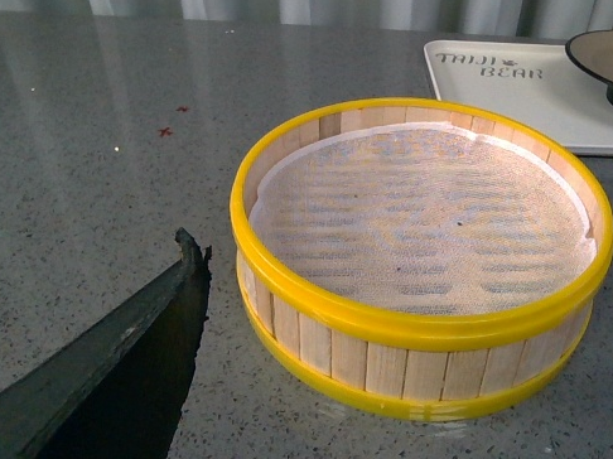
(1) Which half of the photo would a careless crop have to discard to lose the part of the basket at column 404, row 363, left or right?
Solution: Right
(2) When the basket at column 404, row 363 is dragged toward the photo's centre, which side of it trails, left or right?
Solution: Right
